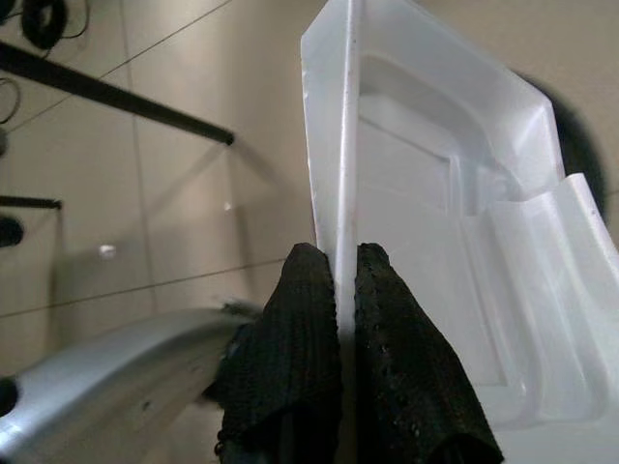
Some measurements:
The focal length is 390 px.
measured depth of the spot at <258, 179>:
73.6 cm
depth to the spot at <71, 397>:
22.7 cm
the spot at <176, 184> z distance from camera:
82.2 cm
closer one (the spot at <62, 281>, the spot at <217, 36>):
The spot at <217, 36>
